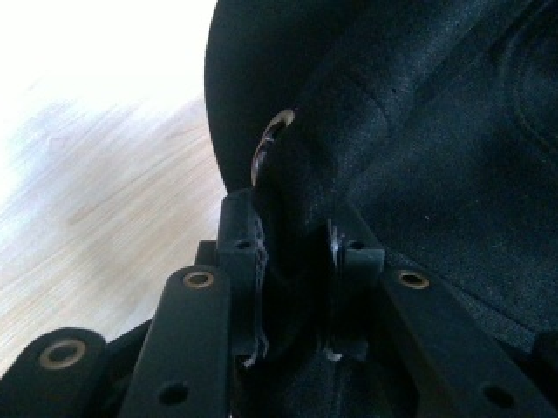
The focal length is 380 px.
How far away does the spot at (9, 260) sit from the point where this was shot?
~29.0 cm
How far away does the spot at (103, 307) sit from the point where this was shot?
~32.0 cm
How far away does the spot at (217, 338) sit from the point where this was shot?
~5.8 cm
How far away does the spot at (27, 187) sit from the point where this was shot?
~30.0 cm
How far away does the spot at (98, 276) sit from the point where this was shot?
~32.0 cm
How far away does the spot at (121, 183) sit from the point where this was shot?
~33.5 cm
For this image, determine the depth of the spot at (415, 317).
~6.6 cm
Estimate how far the spot at (217, 338) lies from the spot at (415, 317) in the physical scene.
~3.4 cm
